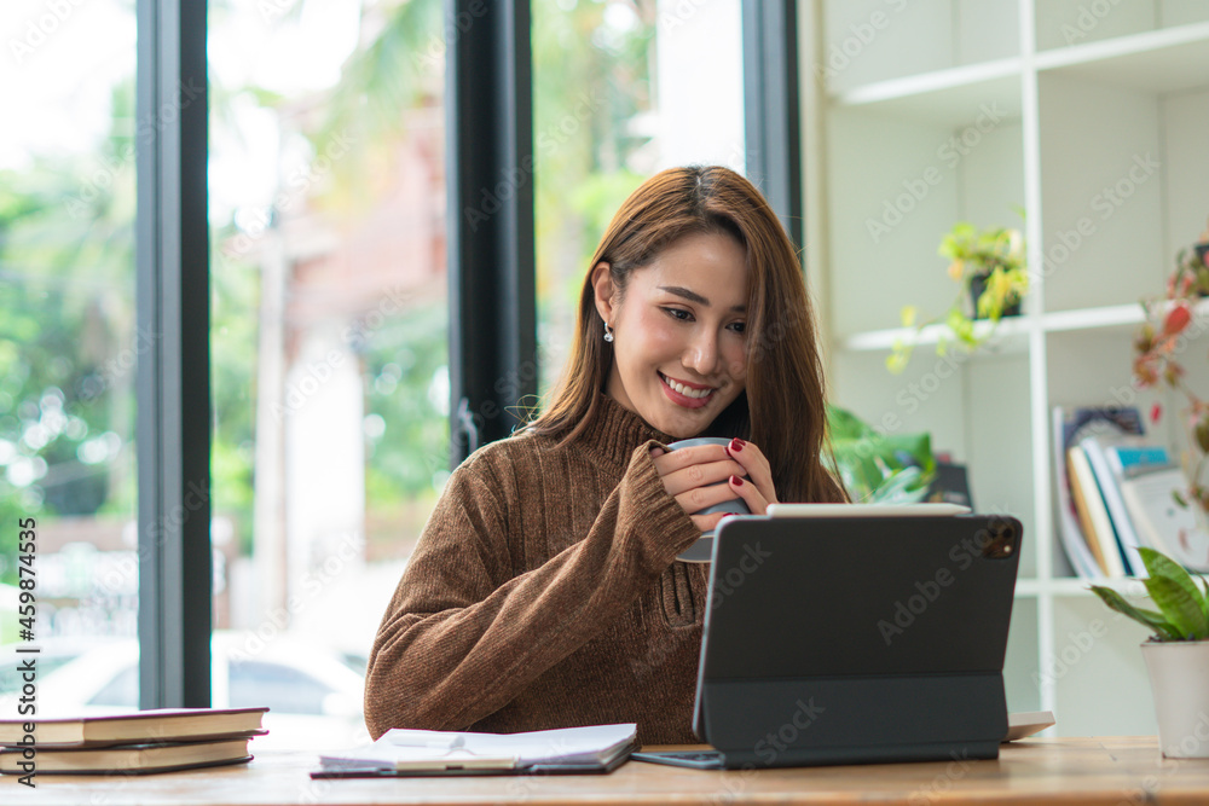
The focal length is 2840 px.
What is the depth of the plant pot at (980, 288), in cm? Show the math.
Endpoints: (969, 298), (1020, 299)
True span ≈ 7.4 cm
Apparent span = √((1020 − 969)² + (299 − 298)²) = 51 px
Distance from the camera = focal length × true span / apparent span = 2840 × 7.4 / 51 = 412.1 cm
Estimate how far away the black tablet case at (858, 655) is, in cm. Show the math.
Endpoints: (702, 641), (1007, 641)
True span ≈ 22.6 cm
Apparent span = 1007 − 702 = 305 px
Distance from the camera = focal length × true span / apparent span = 2840 × 22.6 / 305 = 210.4 cm
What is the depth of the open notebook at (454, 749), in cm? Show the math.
Endpoints: (322, 755), (633, 749)
True span ≈ 23.0 cm
Apparent span = √((633 − 322)² + (755 − 749)²) = 311 px
Distance from the camera = focal length × true span / apparent span = 2840 × 23.0 / 311 = 210.0 cm
